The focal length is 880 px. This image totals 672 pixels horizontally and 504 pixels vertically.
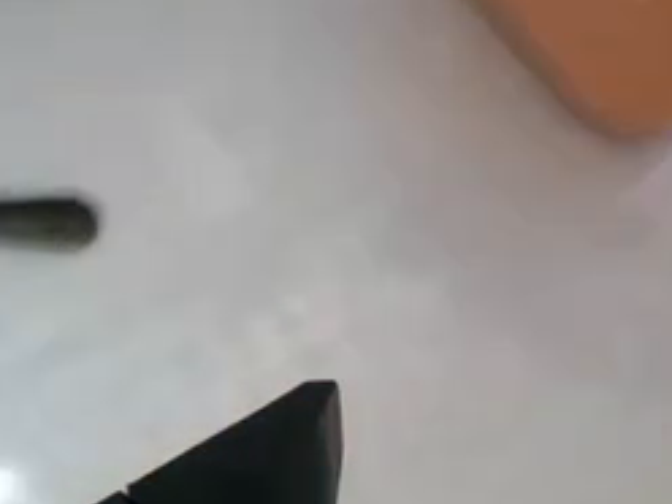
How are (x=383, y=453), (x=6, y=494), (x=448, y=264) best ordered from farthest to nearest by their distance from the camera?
(x=448, y=264) → (x=383, y=453) → (x=6, y=494)

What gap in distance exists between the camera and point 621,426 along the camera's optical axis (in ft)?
1.245

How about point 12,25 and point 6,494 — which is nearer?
point 6,494

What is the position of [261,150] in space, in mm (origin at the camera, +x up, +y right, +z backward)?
(42, -29, -377)

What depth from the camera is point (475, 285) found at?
1.261 ft

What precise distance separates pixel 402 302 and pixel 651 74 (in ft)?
0.505

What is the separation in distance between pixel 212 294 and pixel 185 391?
0.039 meters

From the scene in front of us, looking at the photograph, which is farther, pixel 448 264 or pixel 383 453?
pixel 448 264

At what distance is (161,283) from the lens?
337mm

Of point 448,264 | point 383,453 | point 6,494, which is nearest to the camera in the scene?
point 6,494

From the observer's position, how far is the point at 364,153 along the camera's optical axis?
0.395m

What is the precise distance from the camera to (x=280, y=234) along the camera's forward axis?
0.363 meters

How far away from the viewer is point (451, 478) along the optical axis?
0.341 meters

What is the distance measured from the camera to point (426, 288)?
376mm

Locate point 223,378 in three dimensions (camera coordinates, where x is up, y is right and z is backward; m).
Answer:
(-0.046, -0.039, -0.329)

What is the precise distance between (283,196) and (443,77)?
4.51 inches

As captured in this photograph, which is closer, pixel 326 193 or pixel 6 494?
pixel 6 494

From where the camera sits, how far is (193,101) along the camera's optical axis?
37.6cm

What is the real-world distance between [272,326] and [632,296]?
182 mm

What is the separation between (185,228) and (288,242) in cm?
4.0

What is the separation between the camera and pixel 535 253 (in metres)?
0.405

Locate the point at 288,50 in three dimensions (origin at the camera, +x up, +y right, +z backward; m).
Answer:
(0.090, -0.019, -0.405)

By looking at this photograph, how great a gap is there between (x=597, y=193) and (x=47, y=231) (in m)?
0.256
